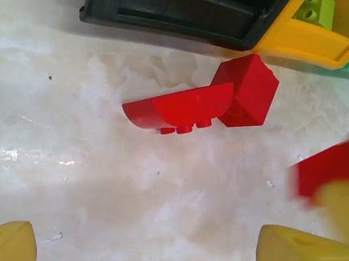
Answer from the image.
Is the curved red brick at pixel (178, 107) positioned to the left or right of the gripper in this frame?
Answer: Right
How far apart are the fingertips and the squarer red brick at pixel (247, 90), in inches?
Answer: 5.7 in
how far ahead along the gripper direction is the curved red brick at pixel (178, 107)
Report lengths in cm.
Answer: 9.4 cm
